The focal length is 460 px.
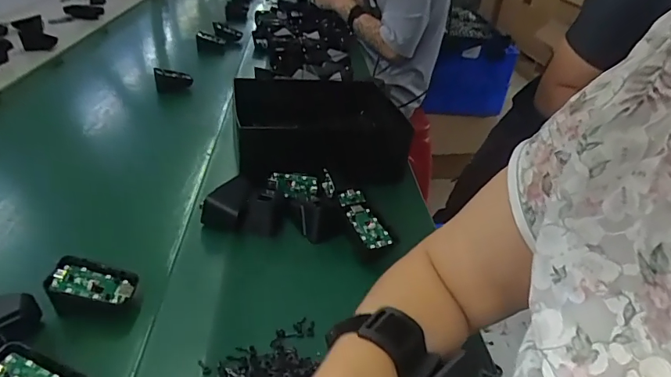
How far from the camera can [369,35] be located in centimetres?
117.6

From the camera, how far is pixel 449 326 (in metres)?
0.322

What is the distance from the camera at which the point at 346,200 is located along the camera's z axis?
535 millimetres

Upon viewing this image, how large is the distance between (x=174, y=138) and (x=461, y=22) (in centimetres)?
108.8

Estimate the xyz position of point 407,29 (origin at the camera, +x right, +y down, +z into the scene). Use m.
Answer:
(0.174, -0.386, 1.110)

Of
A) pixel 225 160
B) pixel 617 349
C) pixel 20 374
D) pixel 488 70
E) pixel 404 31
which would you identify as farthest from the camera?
pixel 488 70

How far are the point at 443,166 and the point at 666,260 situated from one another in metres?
1.658

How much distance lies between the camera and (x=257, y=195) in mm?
526

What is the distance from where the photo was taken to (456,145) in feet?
5.830

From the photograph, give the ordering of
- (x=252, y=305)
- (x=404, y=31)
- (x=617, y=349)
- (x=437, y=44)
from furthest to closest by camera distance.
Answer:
(x=437, y=44) > (x=404, y=31) > (x=252, y=305) > (x=617, y=349)

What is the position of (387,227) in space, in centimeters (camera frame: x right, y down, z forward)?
(5.6, 4.3, 49.5)

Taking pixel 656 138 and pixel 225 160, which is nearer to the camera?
pixel 656 138

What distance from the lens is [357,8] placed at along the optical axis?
1145 mm

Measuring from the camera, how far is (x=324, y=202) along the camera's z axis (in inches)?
20.74

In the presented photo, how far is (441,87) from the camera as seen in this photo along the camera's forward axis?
5.039 ft

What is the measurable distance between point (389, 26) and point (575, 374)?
1034mm

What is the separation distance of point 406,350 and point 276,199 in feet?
0.919

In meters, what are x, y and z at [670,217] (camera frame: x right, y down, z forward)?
(0.131, 0.011, 0.179)

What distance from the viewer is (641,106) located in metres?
0.205

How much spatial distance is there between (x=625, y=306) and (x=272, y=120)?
56.5 centimetres

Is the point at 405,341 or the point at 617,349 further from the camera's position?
the point at 405,341

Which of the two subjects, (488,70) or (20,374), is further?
(488,70)

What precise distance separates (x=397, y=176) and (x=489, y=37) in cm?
107.3
